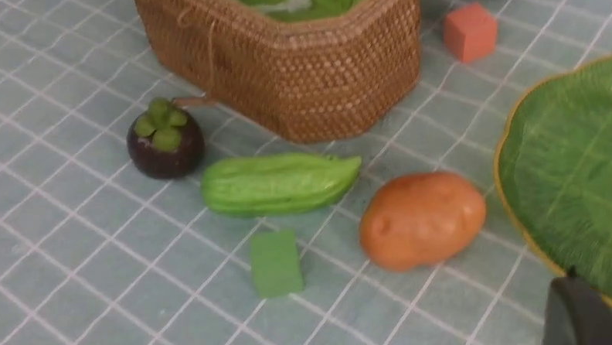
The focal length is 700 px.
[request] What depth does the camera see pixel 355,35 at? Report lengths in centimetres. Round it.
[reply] Around 53 centimetres.
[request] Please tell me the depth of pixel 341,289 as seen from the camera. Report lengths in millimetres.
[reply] About 525 millimetres.
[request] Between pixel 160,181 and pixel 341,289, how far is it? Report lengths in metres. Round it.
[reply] Best guess: 0.20 metres.
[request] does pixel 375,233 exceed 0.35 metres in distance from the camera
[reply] yes
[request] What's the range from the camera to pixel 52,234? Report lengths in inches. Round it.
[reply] Estimated at 23 inches.
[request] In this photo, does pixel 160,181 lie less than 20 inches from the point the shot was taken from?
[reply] no
